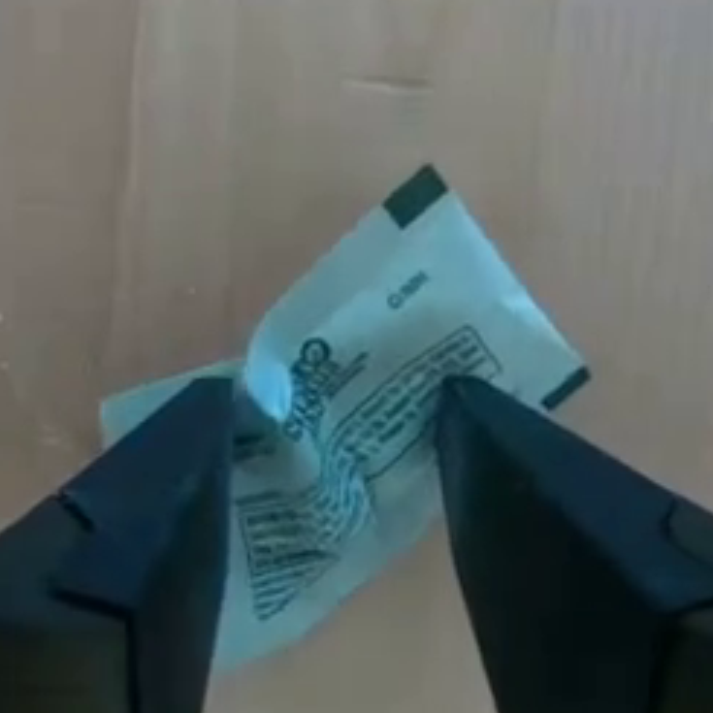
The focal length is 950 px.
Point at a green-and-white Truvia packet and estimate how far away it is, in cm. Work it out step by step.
Pixel: (411, 312)
Edges: (262, 323), (418, 537)
Apparent size = √((418 − 262)² + (537 − 323)²) = 265 px
Actual size ≈ 2.8 cm
Depth = focal length × actual size ÷ apparent size = 950 × 2.8 ÷ 265 = 10.0 cm
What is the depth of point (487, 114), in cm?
10.2
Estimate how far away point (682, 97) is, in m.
0.102
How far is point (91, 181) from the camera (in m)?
0.102
